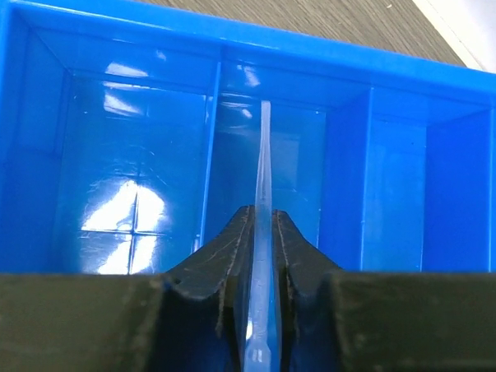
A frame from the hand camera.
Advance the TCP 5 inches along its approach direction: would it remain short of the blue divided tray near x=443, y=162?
No.
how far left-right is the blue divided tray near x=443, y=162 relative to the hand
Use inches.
4.9 inches right.
